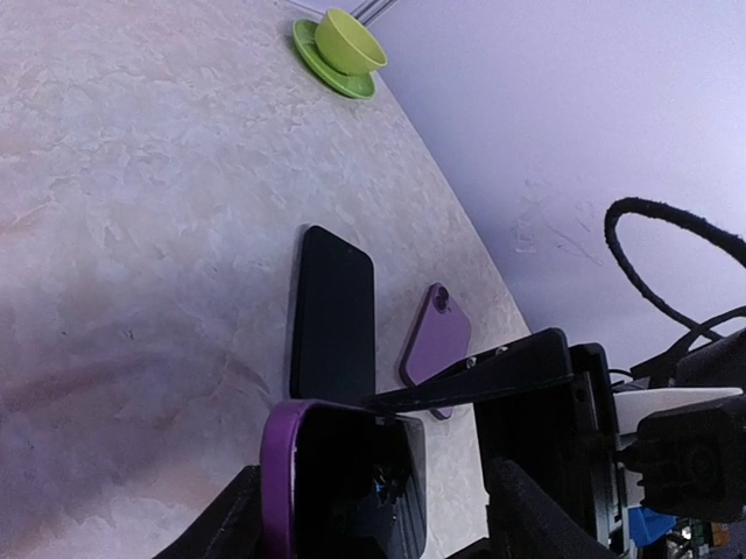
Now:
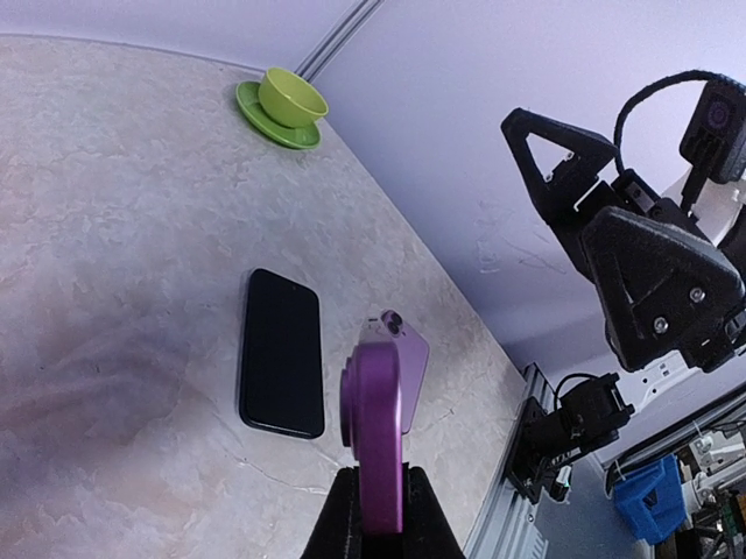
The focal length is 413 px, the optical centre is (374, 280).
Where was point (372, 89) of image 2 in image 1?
[428, 46]
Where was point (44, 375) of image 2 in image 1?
[67, 342]
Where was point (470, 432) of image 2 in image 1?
hidden
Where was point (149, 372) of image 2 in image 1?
[192, 340]
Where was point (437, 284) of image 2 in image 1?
[477, 259]
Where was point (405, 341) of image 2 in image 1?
[450, 318]
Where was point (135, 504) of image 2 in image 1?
[173, 501]
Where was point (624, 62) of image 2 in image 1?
[692, 65]
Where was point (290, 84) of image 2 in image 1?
[350, 28]
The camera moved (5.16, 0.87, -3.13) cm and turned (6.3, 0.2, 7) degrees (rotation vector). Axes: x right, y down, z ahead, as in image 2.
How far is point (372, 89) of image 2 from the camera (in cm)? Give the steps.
Same point in image 1: (428, 46)
Lens distortion: too large to triangulate
Depth: about 74.2 cm
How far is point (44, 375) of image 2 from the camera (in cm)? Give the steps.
Same point in image 1: (67, 342)
Lens distortion: too large to triangulate
Depth: about 18.3 cm
